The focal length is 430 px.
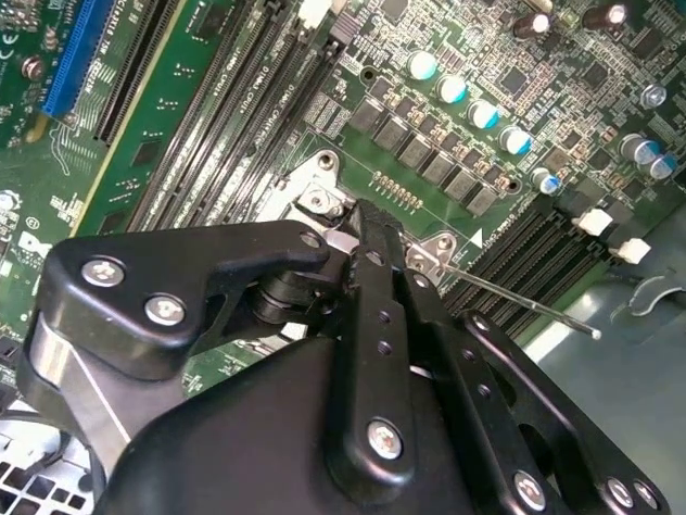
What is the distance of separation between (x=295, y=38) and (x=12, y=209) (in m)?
0.129

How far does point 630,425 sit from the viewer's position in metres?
0.140

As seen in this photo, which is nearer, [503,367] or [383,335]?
[383,335]

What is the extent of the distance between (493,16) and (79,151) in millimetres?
150

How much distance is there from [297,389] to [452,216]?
0.365 feet

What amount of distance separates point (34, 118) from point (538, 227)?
0.181 m

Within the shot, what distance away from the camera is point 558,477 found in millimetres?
89

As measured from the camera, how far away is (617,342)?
161mm

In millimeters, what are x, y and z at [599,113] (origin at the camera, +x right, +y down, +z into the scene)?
(88, -49, 146)

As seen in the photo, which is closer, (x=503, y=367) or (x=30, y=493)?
(x=503, y=367)

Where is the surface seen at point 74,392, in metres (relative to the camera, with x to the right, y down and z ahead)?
(-0.042, 0.021, 0.066)

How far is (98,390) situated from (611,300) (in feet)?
0.592

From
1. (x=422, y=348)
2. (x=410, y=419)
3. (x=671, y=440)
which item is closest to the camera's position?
(x=410, y=419)

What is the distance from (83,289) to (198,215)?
0.105m

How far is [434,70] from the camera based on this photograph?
133 millimetres

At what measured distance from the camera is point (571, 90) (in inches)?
5.62

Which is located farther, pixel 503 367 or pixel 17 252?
pixel 17 252

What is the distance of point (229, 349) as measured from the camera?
7.72 inches

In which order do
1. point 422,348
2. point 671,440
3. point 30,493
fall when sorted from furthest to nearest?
point 30,493 > point 671,440 > point 422,348

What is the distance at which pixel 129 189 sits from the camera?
14.5 cm

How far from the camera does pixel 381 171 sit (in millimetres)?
157

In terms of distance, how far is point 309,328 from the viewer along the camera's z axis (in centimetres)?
11.4

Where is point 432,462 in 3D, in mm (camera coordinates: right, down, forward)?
(15, 34, 71)
